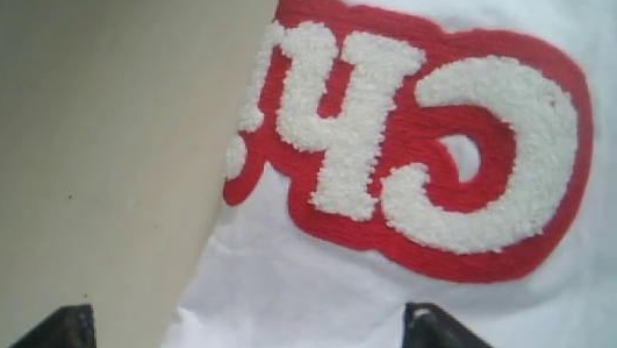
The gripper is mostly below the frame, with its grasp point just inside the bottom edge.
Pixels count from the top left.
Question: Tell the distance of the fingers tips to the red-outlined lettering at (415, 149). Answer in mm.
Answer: 130 mm

